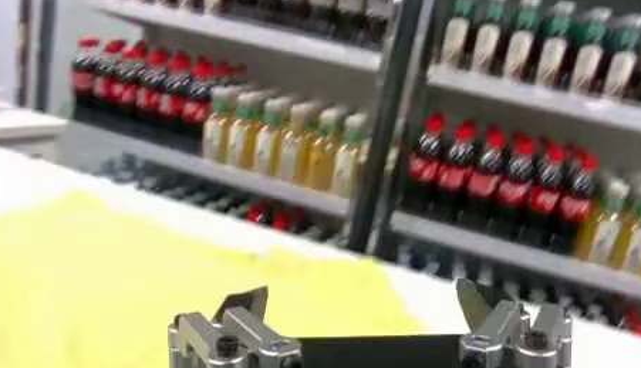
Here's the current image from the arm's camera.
Prompt: Is point (x=617, y=347) more than 68 cm from where the picture was taken? Format: JSON
Response: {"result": false}

Prompt: Could you tell me how far apart point (x=22, y=363) and point (x=138, y=291) really are in centimetres? Format: JSON
Response: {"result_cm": 8.4}

Prompt: Does the gap between the lens and point (x=270, y=279) exceed 85 cm? Format: JSON
Response: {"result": false}

Prompt: Point (x=138, y=327) from point (x=617, y=347), distance in centimetres? Format: JSON
Response: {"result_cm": 35.9}

